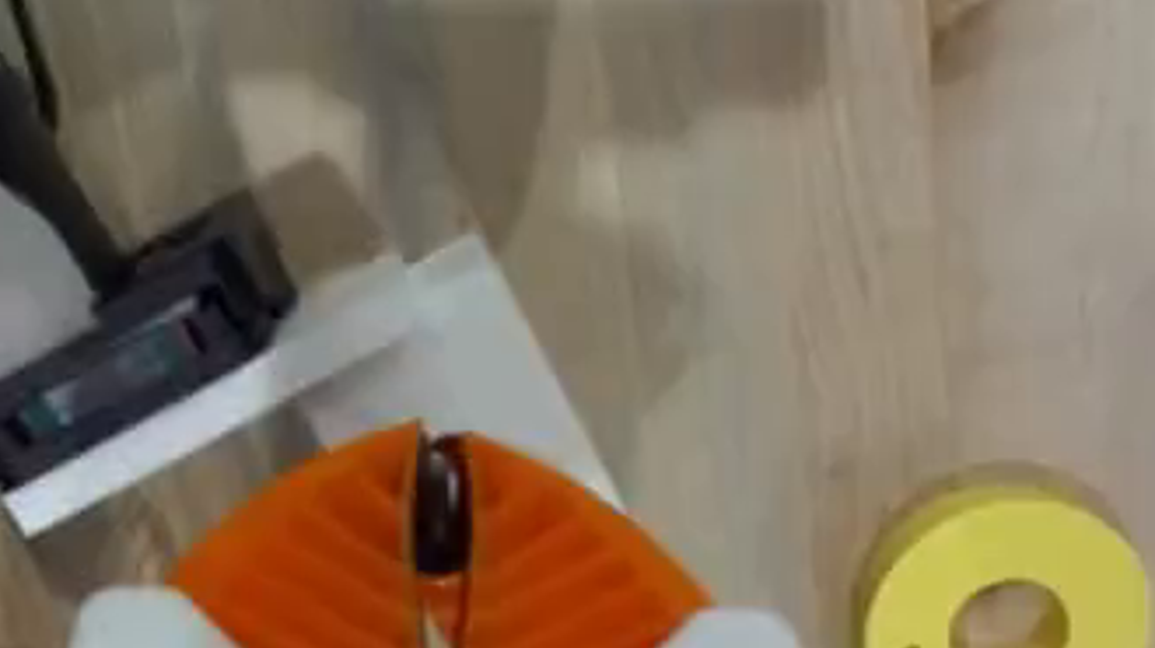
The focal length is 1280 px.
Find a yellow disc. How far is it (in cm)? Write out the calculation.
Location: (992, 534)
Endpoints: (861, 639), (1145, 598)
Apparent span = √((1145 - 861)² + (639 - 598)²) = 287 px
True span ≈ 8.7 cm
Distance from the camera = focal length × true span / apparent span = 1280 × 8.7 / 287 = 38.8 cm
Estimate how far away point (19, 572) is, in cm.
41.4
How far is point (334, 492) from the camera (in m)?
0.155
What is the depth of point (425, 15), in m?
0.364
